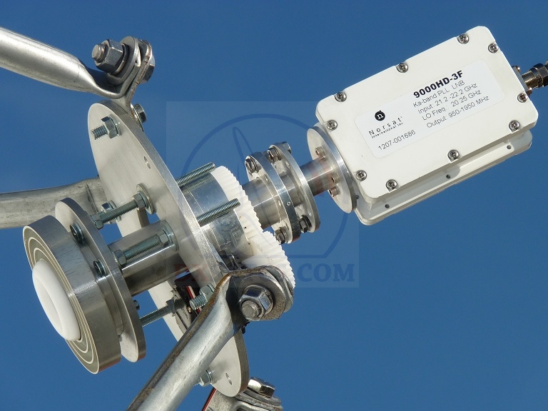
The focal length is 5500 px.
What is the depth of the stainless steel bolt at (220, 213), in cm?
273.0
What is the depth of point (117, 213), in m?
2.823
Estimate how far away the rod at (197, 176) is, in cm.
275.0
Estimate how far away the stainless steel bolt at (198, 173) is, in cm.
275.0
